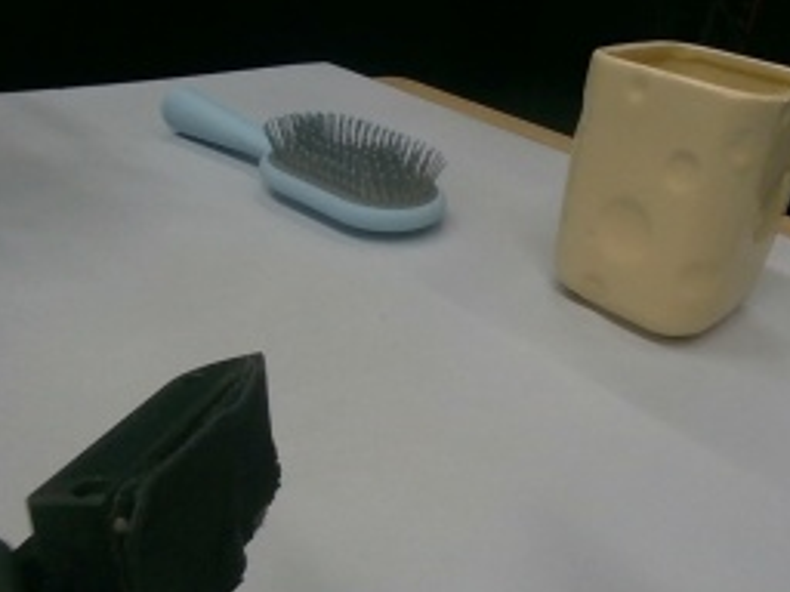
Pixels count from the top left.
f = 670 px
What width must the gripper clear to close on the cup?
[1] 9 cm
[2] 6 cm
[3] 14 cm
Answer: [1]
What's the distance between the cup at (x=702, y=115) and the light blue hairbrush at (x=344, y=164)?
[1] 20 cm
[2] 32 cm
Answer: [1]
Who's farther from the camera here, the light blue hairbrush or the cup?
[1] the cup
[2] the light blue hairbrush
Answer: [2]
Roughly how long would you say the cup is?
[1] 21 cm
[2] 13 cm
Answer: [2]
Estimate the distance from the camera to the handle at (x=195, y=115).
[1] 12 cm
[2] 43 cm
[3] 28 cm
[4] 18 cm
Answer: [2]
